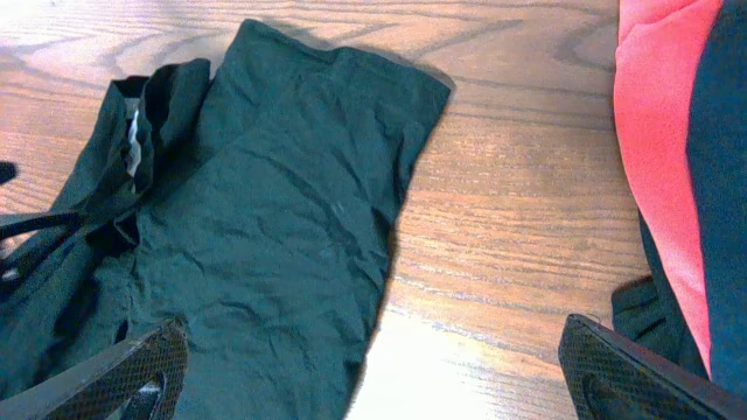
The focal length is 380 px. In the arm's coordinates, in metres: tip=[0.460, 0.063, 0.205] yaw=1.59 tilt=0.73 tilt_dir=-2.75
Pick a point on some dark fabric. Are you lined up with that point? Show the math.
Dark fabric: pixel (242, 251)
Going straight down, the gripper lands at: (456, 316)
Error right in the picture ≈ -0.198 m
Error up in the picture ≈ 0.056 m
Picture right, in the arm's axes = (cos(yaw), sin(yaw)) = (cos(1.59), sin(1.59)) = (-0.019, 1.000)
Picture up, in the arm's axes = (-sin(yaw), cos(yaw)) = (-1.000, -0.019)
Move = error right * picture right + error up * picture up = -0.198 * (-0.019, 1.000) + 0.056 * (-1.000, -0.019) = (-0.052, -0.199) m
New position = tip + move = (0.460, 0.063) + (-0.052, -0.199) = (0.408, -0.136) m
Distance to move = sqrt((-0.052)^2 + (-0.199)^2) = 0.206 m
Lined up (within 0.02 m)? 0.206 >= 0.02, so no
